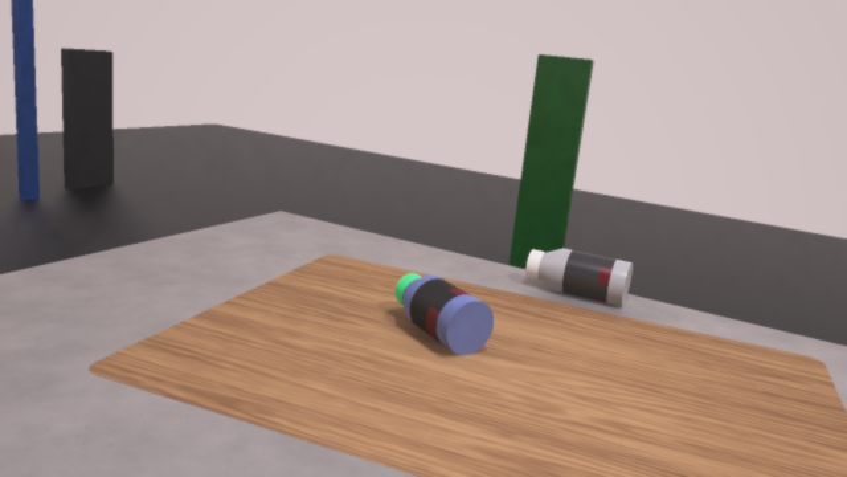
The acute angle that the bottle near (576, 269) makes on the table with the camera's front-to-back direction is 67°.
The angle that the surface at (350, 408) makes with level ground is 0°.
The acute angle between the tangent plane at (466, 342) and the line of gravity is 0°.
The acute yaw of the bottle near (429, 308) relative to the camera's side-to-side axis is 58°.
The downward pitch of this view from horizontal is 15°.
